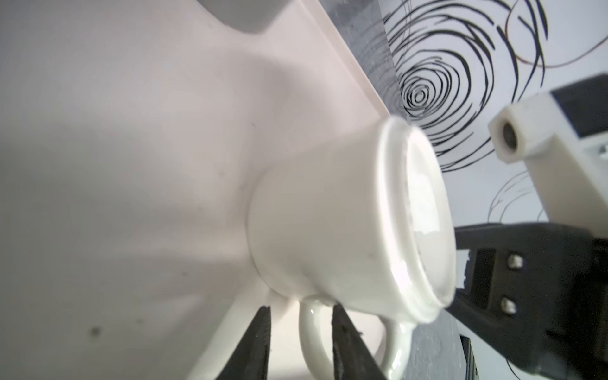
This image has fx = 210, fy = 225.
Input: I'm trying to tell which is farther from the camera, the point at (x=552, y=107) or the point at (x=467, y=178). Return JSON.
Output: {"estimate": "point at (x=467, y=178)"}
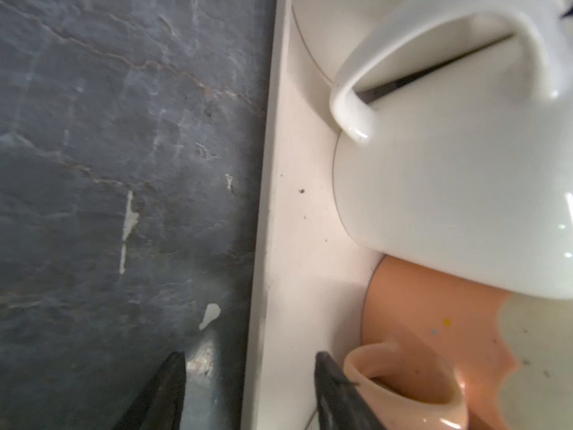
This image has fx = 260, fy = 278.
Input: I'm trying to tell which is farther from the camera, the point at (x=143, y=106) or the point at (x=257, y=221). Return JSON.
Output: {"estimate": "point at (x=257, y=221)"}
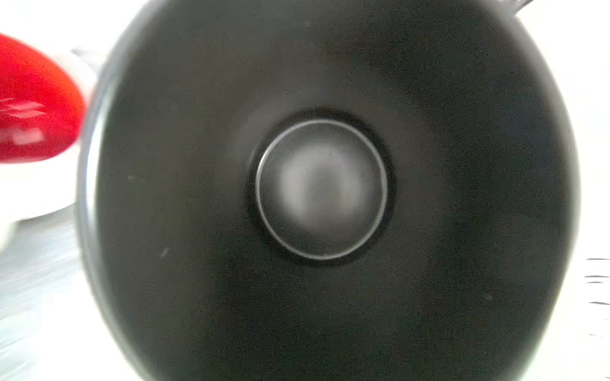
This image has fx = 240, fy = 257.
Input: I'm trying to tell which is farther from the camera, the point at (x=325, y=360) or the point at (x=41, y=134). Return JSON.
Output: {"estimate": "point at (x=41, y=134)"}
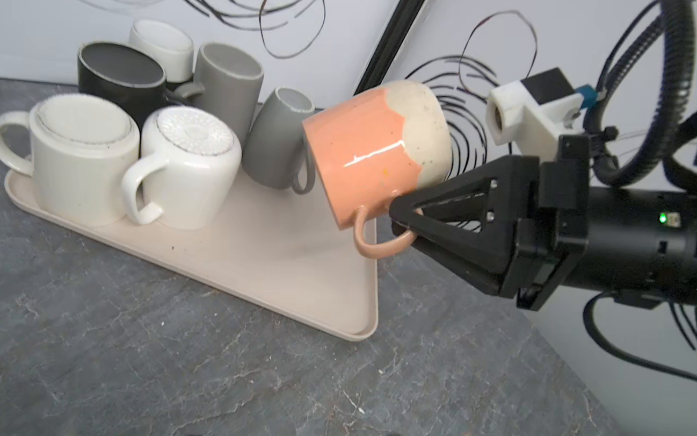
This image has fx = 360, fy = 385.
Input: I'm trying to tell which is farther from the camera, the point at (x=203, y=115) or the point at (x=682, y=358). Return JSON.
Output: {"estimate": "point at (x=682, y=358)"}
